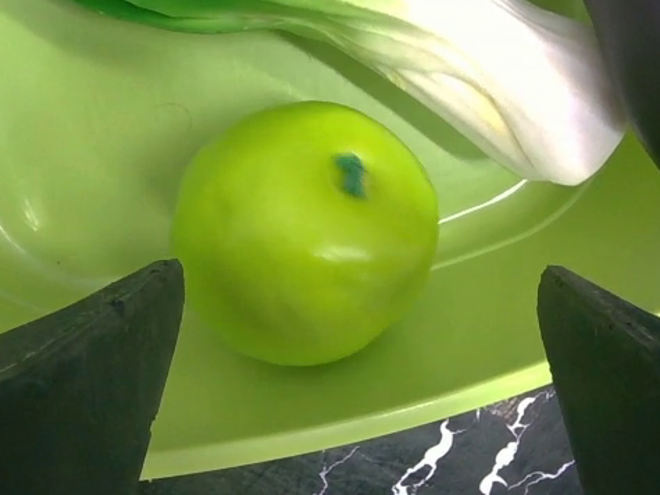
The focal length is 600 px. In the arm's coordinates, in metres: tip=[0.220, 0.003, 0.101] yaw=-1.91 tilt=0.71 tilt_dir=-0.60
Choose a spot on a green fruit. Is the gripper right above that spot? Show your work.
Green fruit: pixel (306, 221)
Going straight down, the gripper lands at: (349, 265)
Offset right in the image: about -0.012 m
Offset up in the image: about 0.012 m
Image right, in the arm's axes = (cos(yaw), sin(yaw)) = (cos(-1.91), sin(-1.91)) = (-0.333, -0.943)
Image up, in the arm's axes = (-sin(yaw), cos(yaw)) = (0.943, -0.333)
Move = offset right * image right + offset up * image up = -0.012 * (-0.333, -0.943) + 0.012 * (0.943, -0.333) = (0.015, 0.007) m
Target = tip + move = (0.220, 0.003) + (0.015, 0.007) = (0.235, 0.010) m
Distance to move = sqrt(0.015^2 + 0.007^2) = 0.017 m
Lined up (within 0.02 m)? 0.017 < 0.02, so yes
